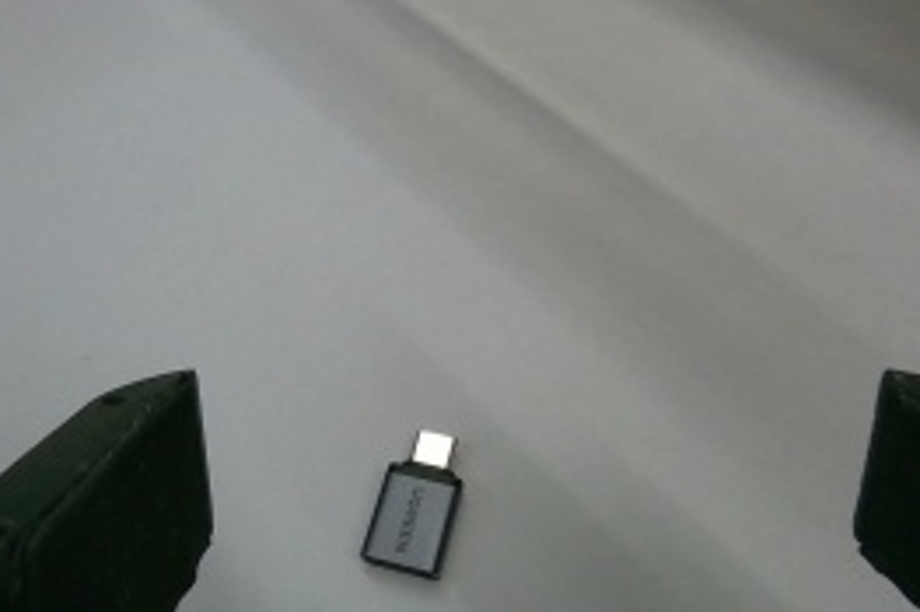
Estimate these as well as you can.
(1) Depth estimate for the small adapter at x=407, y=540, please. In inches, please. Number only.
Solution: 5.4
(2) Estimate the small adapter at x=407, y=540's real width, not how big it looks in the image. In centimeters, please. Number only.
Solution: 1.3
